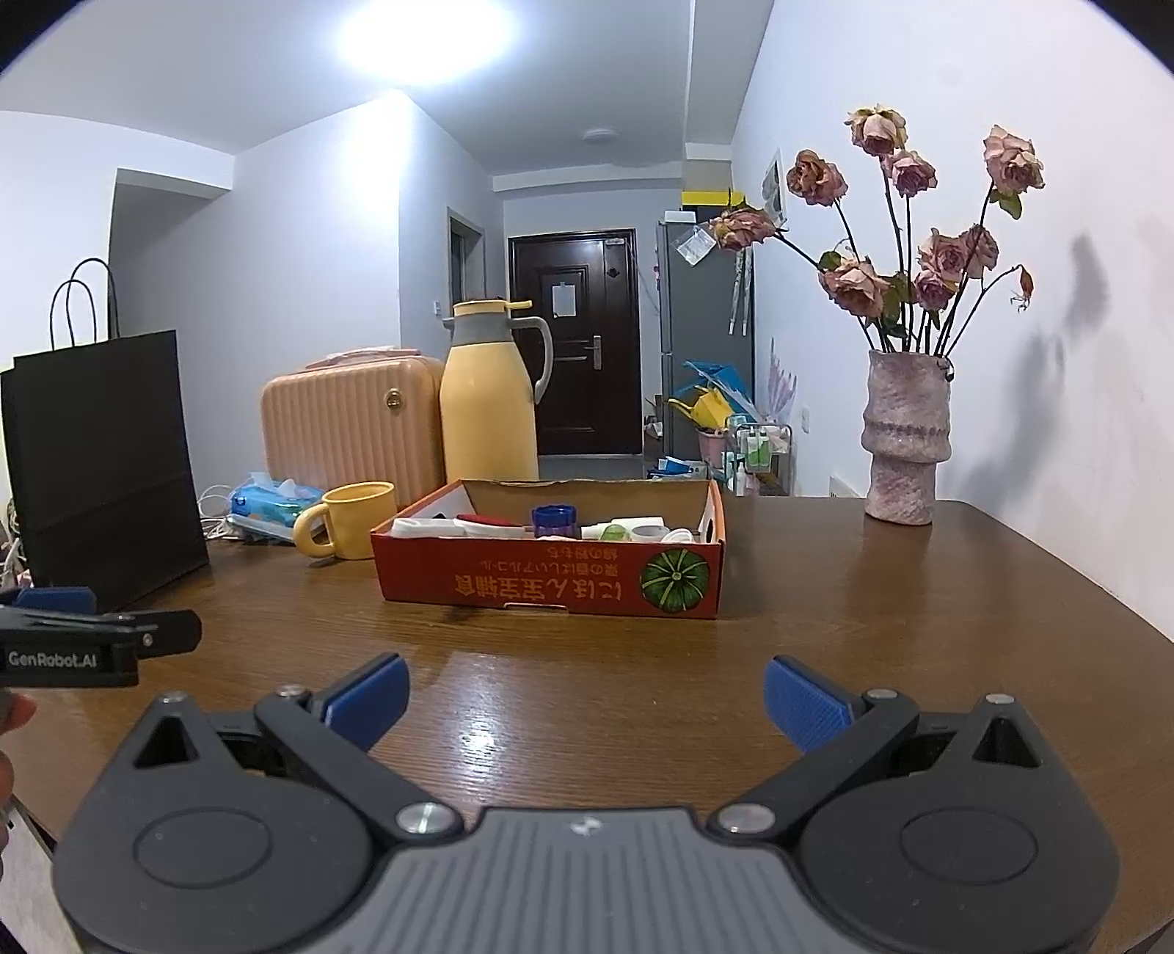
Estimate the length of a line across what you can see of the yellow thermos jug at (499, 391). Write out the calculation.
Actual size ~ 14.7 cm
Edge pixels: (441, 387), (542, 394)
Size in the image = sqrt((542 - 441)**2 + (394 - 387)**2) = 101 px
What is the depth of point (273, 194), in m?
2.546
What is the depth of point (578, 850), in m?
0.050
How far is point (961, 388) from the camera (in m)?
0.785
